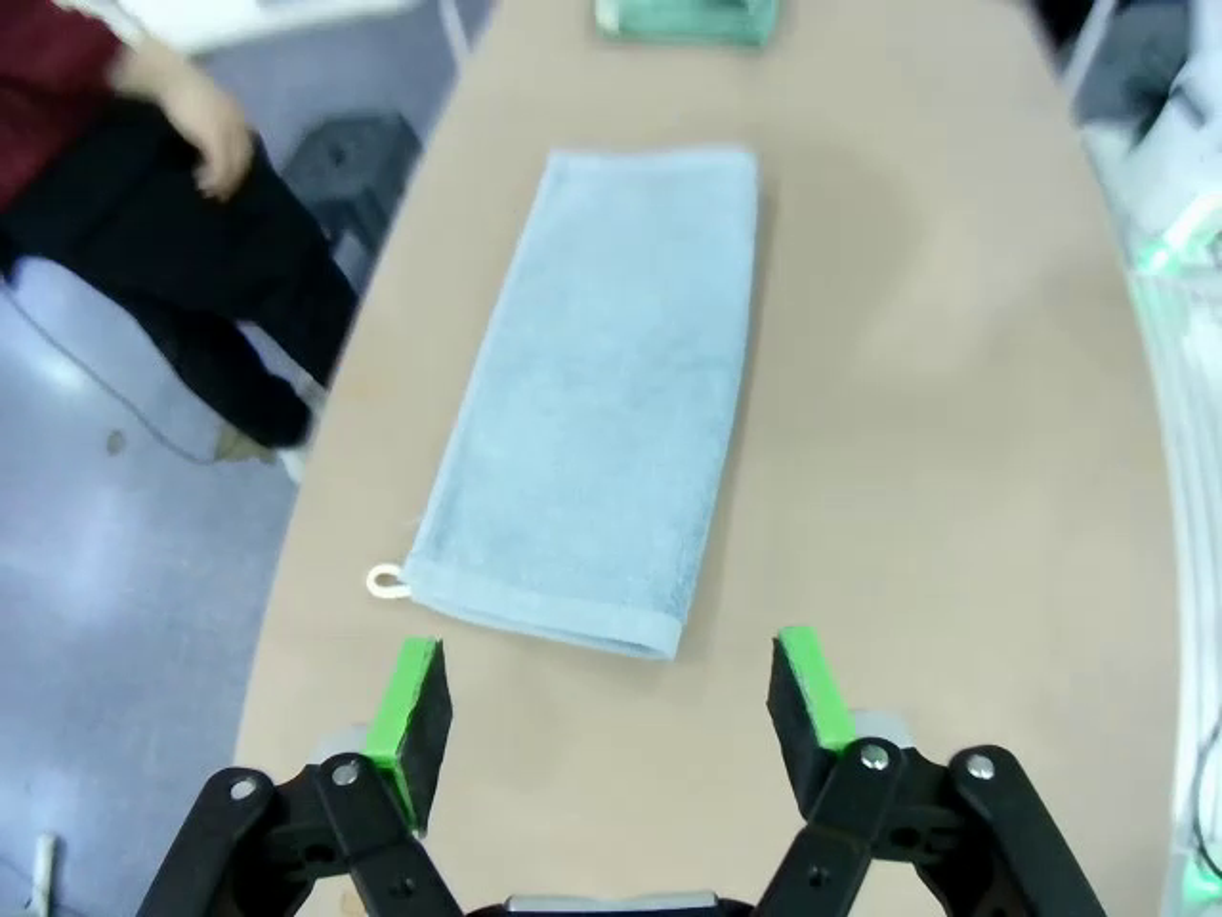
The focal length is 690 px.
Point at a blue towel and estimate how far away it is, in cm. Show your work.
Position in the image: (602, 402)
Opposite edges: (478, 355), (734, 418)
Span in the image = sqrt((734 - 478)^2 + (418 - 355)^2) = 264 px
Actual span ≈ 17.4 cm
Depth = focal length * actual span / span in the image = 690 * 17.4 / 264 = 45.5 cm
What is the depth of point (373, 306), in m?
0.489
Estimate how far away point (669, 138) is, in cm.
52.0
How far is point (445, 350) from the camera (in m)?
0.465
